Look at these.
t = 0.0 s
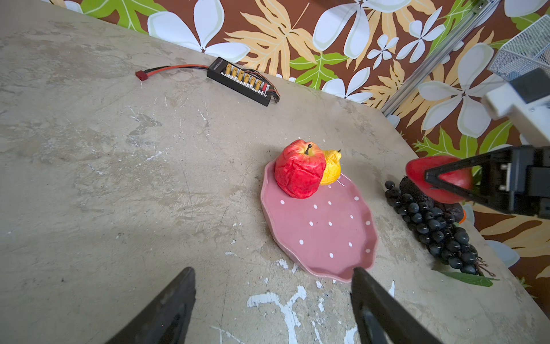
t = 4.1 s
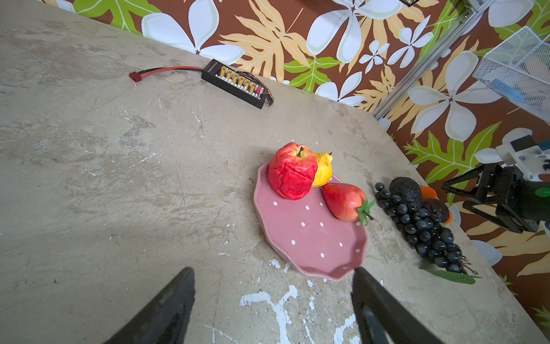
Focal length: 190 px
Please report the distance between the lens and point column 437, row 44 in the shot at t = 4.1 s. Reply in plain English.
Point column 437, row 44 in the shot at t = 4.1 s is at a depth of 65 cm.
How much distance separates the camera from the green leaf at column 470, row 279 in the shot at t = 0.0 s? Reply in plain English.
In camera coordinates, the green leaf at column 470, row 279 in the shot at t = 0.0 s has a depth of 32 cm.
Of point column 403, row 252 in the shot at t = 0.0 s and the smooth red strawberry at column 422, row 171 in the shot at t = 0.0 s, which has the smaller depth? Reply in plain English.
Depth-wise, of point column 403, row 252 in the shot at t = 0.0 s and the smooth red strawberry at column 422, row 171 in the shot at t = 0.0 s, the nearer is the smooth red strawberry at column 422, row 171 in the shot at t = 0.0 s.
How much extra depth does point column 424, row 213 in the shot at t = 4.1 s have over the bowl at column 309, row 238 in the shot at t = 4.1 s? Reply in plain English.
With the bowl at column 309, row 238 in the shot at t = 4.1 s set to zero depth, point column 424, row 213 in the shot at t = 4.1 s sits at 10 cm.
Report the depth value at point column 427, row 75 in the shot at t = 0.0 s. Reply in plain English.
The camera sees point column 427, row 75 in the shot at t = 0.0 s at a depth of 70 cm.
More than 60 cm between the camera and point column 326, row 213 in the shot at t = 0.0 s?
No.
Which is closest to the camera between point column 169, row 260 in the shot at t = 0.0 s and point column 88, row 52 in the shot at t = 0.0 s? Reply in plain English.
Of point column 169, row 260 in the shot at t = 0.0 s and point column 88, row 52 in the shot at t = 0.0 s, nearest the camera position is point column 169, row 260 in the shot at t = 0.0 s.
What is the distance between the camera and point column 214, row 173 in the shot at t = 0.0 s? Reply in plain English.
The estimated depth of point column 214, row 173 in the shot at t = 0.0 s from the camera is 27 cm.
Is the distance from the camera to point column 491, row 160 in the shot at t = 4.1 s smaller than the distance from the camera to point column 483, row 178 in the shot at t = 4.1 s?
No.
